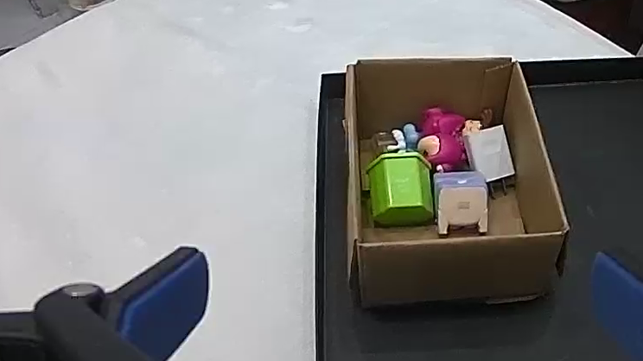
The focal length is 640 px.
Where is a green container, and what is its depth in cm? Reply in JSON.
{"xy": [397, 179], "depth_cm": 50.1}
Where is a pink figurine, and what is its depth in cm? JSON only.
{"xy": [441, 131], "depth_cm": 55.4}
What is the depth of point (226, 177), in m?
0.576
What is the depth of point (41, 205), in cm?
54.5
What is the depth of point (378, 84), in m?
0.552
